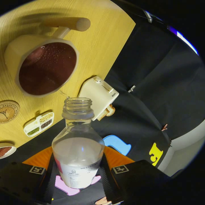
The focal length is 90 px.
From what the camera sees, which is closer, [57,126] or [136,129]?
[57,126]

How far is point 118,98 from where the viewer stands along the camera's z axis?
99.9 cm

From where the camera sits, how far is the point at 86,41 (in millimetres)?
215

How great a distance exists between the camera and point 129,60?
2.861 feet

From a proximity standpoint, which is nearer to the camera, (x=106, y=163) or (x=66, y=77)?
(x=106, y=163)

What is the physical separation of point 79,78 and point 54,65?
26.3 centimetres

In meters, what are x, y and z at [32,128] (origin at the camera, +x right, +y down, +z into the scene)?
(-0.266, 0.120, 0.272)

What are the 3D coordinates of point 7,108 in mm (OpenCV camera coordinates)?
(-218, 14, 133)

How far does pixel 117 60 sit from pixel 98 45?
73.7cm

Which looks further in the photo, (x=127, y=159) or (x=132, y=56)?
(x=132, y=56)

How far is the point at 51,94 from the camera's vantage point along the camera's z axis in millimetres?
277

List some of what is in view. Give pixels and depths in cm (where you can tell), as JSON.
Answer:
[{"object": "divided tray", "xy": [39, 124], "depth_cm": 29.9}, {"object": "round cork coaster", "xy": [4, 111], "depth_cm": 12.7}, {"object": "cream cup", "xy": [43, 66]}, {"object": "cream toaster", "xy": [99, 97], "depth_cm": 40.6}, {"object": "bottle", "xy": [78, 148], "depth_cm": 8.0}]

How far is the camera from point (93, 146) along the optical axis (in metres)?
0.087

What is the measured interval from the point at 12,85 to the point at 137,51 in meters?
1.011

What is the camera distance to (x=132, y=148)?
73.1 cm

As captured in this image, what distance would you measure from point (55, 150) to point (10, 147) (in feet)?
1.162

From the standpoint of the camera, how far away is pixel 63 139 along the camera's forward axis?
0.085 m

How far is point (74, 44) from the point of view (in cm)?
19.1
